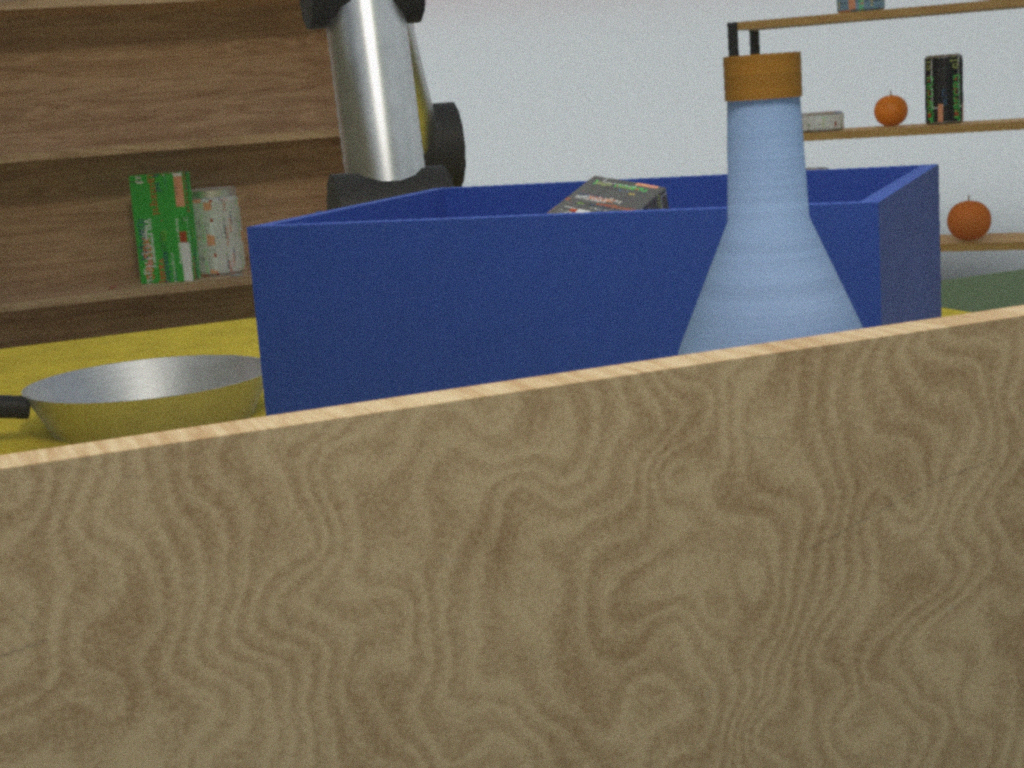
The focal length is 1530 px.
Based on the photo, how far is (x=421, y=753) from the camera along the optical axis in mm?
515

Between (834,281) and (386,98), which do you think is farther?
(386,98)

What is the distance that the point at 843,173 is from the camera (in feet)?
3.69

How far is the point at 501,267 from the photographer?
926 millimetres

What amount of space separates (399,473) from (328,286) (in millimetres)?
490

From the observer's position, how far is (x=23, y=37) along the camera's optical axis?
2484mm

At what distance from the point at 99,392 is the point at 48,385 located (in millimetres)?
60

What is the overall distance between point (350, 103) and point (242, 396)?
296mm

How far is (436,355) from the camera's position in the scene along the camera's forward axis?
95.3 centimetres

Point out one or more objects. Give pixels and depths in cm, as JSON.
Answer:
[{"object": "pan", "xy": [137, 386], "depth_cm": 159.0}]

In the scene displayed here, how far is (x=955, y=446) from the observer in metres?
0.58

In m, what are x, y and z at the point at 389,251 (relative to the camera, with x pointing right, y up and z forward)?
(-0.076, 0.082, 0.951)

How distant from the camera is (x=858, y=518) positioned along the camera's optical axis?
56.9 centimetres

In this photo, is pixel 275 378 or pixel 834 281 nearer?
pixel 834 281

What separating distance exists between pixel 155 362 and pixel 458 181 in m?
0.37

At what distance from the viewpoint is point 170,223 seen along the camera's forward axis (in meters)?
2.46

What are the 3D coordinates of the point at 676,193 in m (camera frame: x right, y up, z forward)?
(0.126, 0.146, 1.173)
